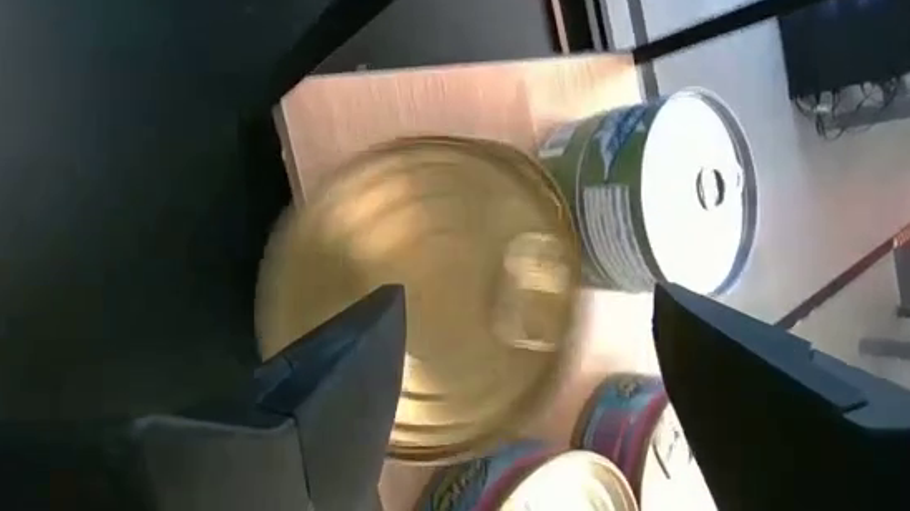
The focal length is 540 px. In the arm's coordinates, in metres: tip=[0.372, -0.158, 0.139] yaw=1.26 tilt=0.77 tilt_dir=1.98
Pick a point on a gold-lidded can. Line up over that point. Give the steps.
Gold-lidded can: at (435, 218)
Going straight down, the gripper lands at: (305, 289)
Error right in the picture ≈ 0.015 m
Error up in the picture ≈ 0.024 m
Picture right, in the arm's axes = (cos(yaw), sin(yaw)) = (cos(1.26), sin(1.26)) = (0.306, 0.952)
Picture up, in the arm's axes = (-sin(yaw), cos(yaw)) = (-0.952, 0.306)
Move = error right × picture right + error up × picture up = 0.015 × (0.306, 0.952) + 0.024 × (-0.952, 0.306) = (-0.018, 0.022) m
New position = tip + move = (0.372, -0.158) + (-0.018, 0.022) = (0.354, -0.136) m
Length of the move = √((-0.018)² + 0.022²) = 0.028 m
Lined up before moving (within 0.02 m)? 0.028 ≥ 0.02, so no
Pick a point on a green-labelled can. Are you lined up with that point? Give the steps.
Green-labelled can: at (650, 165)
Going straight down, the gripper lands at: (305, 289)
Error right in the picture ≈ 0.086 m
Error up in the picture ≈ 0.046 m
Picture right, in the arm's axes = (cos(yaw), sin(yaw)) = (cos(1.26), sin(1.26)) = (0.306, 0.952)
Picture up, in the arm's axes = (-sin(yaw), cos(yaw)) = (-0.952, 0.306)
Move = error right × picture right + error up × picture up = 0.086 × (0.306, 0.952) + 0.046 × (-0.952, 0.306) = (-0.017, 0.096) m
New position = tip + move = (0.372, -0.158) + (-0.017, 0.096) = (0.355, -0.062) m
Length of the move = √((-0.017)² + 0.096²) = 0.097 m
Lined up (within 0.02 m)? 0.097 ≥ 0.02, so no
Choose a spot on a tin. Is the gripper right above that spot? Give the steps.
Tin: at (532, 476)
Going straight down, the gripper lands at: (305, 289)
Error right in the picture ≈ 0.052 m
Error up in the picture ≈ -0.061 m
Picture right, in the arm's axes = (cos(yaw), sin(yaw)) = (cos(1.26), sin(1.26)) = (0.306, 0.952)
Picture up, in the arm's axes = (-sin(yaw), cos(yaw)) = (-0.952, 0.306)
Move = error right × picture right + error up × picture up = 0.052 × (0.306, 0.952) + (-0.061) × (-0.952, 0.306) = (0.074, 0.031) m
New position = tip + move = (0.372, -0.158) + (0.074, 0.031) = (0.446, -0.127) m
Length of the move = √(0.074² + 0.031²) = 0.080 m
Lined up (within 0.02 m)? 0.080 ≥ 0.02, so no
